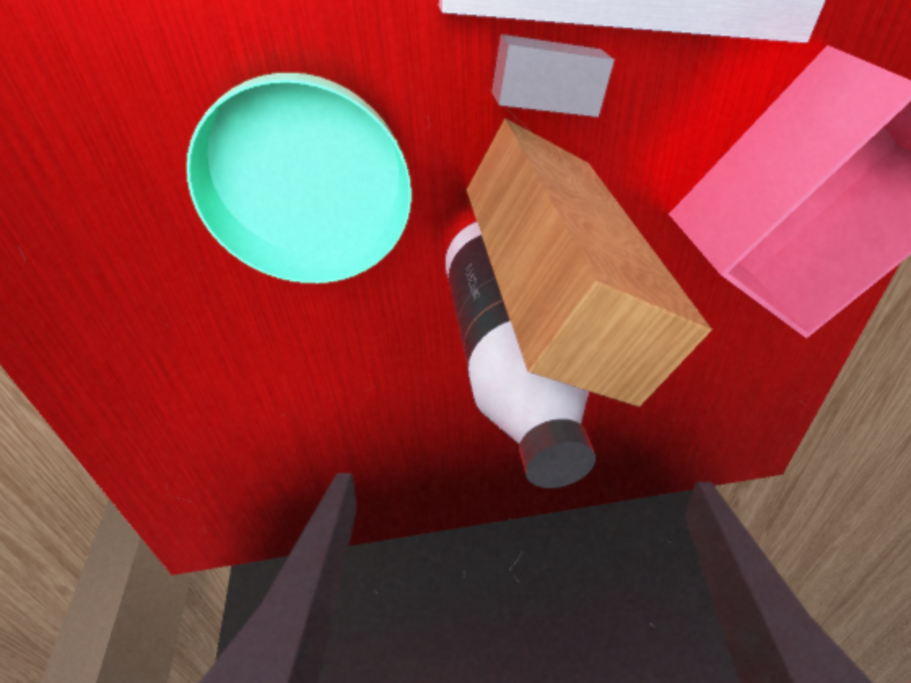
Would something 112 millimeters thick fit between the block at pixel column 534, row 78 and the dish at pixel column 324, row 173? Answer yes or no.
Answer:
no
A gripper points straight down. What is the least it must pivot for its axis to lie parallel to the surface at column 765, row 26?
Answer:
90 degrees
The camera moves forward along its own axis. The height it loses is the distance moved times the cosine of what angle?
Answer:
40 degrees
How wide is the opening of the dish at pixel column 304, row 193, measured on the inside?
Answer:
101 millimeters
